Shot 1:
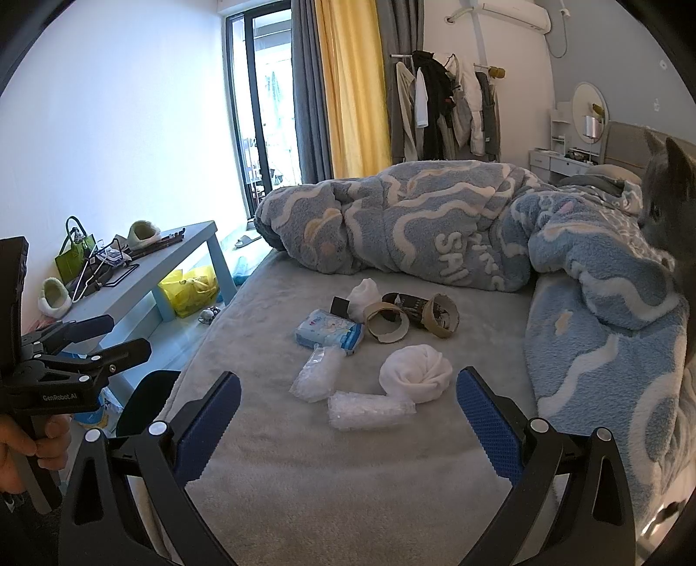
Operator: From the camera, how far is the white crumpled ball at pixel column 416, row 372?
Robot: Approximately 21.9 cm.
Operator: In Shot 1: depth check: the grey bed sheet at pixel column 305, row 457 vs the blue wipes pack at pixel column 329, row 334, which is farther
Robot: The farther one is the blue wipes pack.
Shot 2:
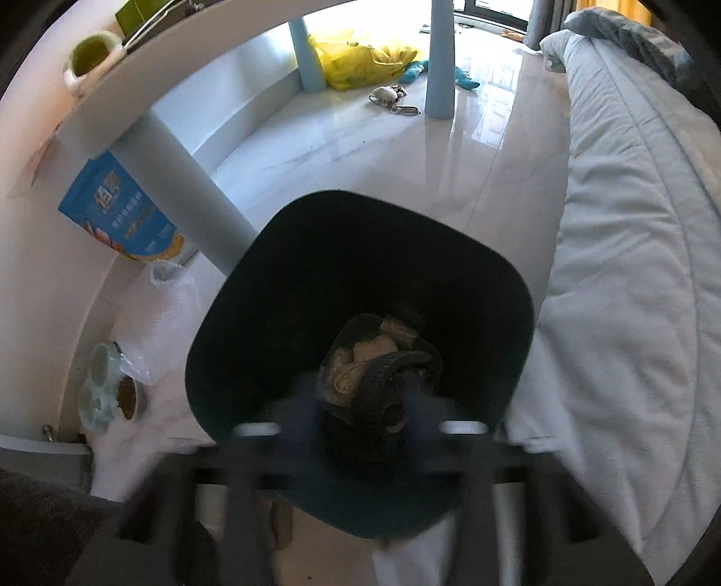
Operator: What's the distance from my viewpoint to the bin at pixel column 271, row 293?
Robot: That's 25.1 cm.
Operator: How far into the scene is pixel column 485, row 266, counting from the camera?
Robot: Roughly 18.8 cm from the viewpoint.
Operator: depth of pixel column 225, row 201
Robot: Estimated at 23.3 cm.
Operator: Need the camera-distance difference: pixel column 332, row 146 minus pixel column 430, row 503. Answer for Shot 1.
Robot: 164.2 cm more distance.
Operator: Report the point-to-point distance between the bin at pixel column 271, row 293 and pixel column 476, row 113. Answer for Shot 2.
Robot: Looks like 79.6 cm.
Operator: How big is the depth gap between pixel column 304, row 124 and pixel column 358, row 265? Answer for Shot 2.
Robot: Looks like 35.9 cm.
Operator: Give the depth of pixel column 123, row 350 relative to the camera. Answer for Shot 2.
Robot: Close to 50.3 cm.
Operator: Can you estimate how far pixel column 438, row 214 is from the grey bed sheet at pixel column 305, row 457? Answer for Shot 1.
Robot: About 39.0 cm.
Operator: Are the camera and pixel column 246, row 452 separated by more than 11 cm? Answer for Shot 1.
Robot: yep
